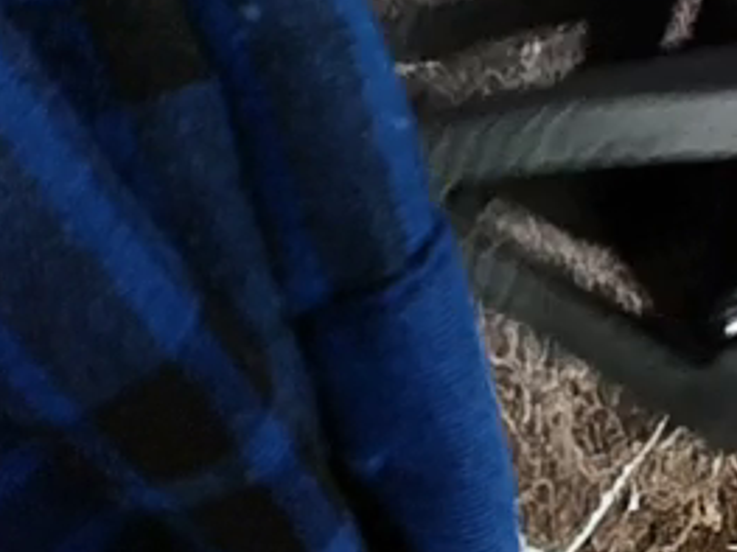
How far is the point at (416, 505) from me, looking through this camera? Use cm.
7.9 cm
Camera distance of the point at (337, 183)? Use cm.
7.4 cm
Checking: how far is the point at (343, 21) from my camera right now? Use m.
0.073 m
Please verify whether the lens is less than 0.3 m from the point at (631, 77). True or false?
True
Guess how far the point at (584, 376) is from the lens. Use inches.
15.5 in
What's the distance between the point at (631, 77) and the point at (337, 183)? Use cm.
7.1 cm
